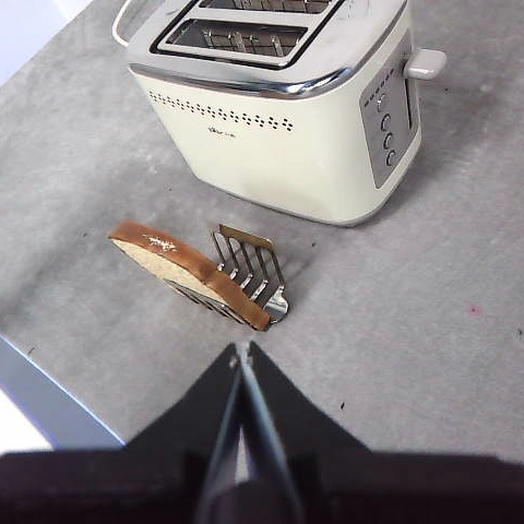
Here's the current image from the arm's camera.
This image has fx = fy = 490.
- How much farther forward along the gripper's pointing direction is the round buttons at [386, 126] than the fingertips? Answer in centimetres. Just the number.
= 31.5
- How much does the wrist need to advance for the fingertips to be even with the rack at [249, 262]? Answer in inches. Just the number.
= 14.0
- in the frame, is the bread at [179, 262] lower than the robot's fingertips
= no
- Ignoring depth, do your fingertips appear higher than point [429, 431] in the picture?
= yes
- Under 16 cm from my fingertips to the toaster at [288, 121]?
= no
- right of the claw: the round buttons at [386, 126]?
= yes
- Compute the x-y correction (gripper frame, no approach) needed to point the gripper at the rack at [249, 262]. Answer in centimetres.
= right 0.7 / down 10.9
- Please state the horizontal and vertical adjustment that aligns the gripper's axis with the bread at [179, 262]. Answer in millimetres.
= left 45 / down 57
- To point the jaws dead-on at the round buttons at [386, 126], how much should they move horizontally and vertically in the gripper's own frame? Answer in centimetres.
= right 11.9 / up 2.8
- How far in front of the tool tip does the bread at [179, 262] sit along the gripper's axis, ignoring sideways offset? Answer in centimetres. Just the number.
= 22.4
